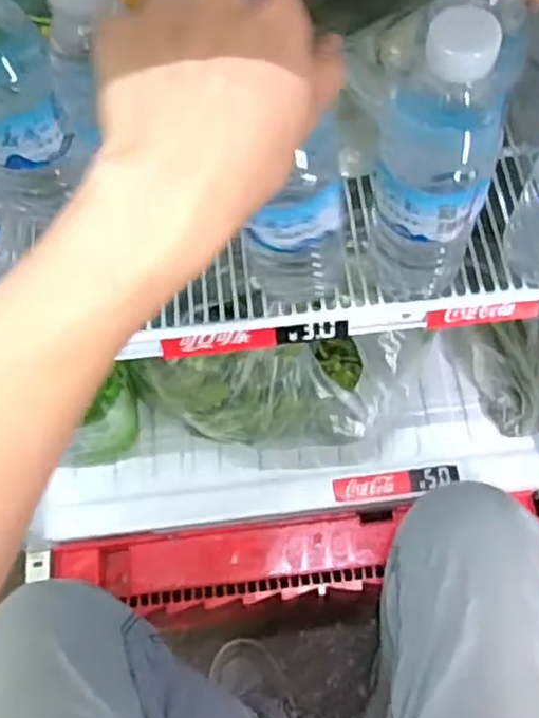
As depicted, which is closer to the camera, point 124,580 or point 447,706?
point 447,706

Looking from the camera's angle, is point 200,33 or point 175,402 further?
point 175,402

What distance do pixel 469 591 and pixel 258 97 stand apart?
1.464 feet

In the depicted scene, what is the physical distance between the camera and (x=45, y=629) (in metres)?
0.614

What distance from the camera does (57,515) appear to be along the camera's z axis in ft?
2.469

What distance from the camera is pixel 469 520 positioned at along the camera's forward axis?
605 mm

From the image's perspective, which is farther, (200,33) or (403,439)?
(403,439)

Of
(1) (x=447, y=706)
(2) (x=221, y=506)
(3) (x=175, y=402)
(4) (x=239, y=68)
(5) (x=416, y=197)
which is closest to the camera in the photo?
(4) (x=239, y=68)

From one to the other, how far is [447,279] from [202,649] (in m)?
0.807

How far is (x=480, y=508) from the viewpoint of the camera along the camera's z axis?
2.011 ft

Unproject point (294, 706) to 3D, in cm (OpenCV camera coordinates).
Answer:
(3.3, 45.6, 98.9)

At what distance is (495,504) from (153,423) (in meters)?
0.354

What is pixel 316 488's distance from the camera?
75.7 centimetres

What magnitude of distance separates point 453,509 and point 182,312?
28.1 cm

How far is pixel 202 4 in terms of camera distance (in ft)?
0.903

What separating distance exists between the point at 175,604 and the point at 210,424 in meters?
0.219

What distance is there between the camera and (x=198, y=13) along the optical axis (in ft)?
0.902

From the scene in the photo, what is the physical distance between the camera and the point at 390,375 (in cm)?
64.6

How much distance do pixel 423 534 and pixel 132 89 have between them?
478 mm

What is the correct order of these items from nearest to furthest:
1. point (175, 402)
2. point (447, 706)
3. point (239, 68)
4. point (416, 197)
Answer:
point (239, 68) → point (416, 197) → point (447, 706) → point (175, 402)

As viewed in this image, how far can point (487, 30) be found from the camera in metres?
0.318

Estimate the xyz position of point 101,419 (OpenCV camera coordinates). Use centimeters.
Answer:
(-14.9, 5.4, 66.3)

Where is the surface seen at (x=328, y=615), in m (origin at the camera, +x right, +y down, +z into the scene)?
(0.083, 0.361, 1.057)
